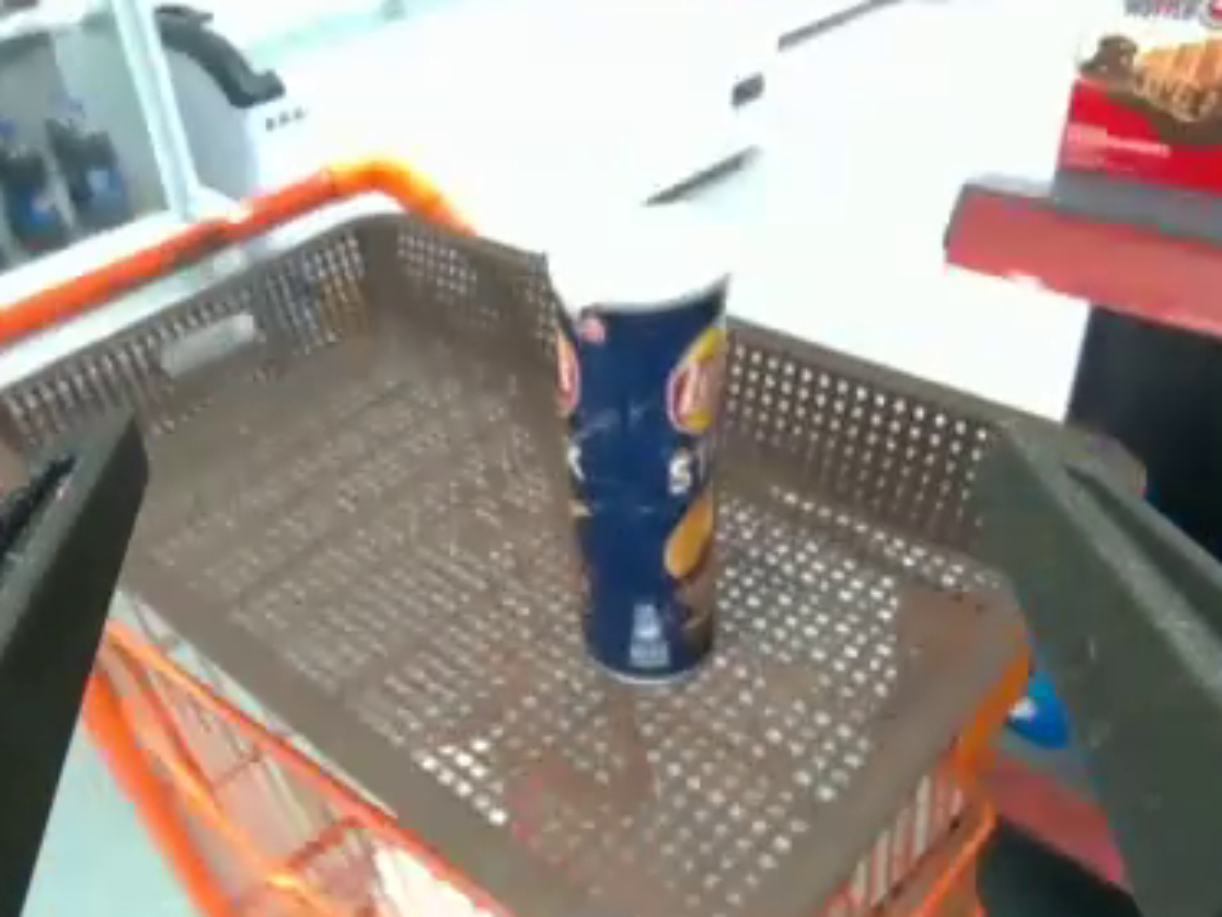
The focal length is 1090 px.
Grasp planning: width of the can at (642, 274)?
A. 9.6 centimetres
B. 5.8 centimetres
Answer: B.
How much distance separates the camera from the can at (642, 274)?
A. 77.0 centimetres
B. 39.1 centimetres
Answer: B.
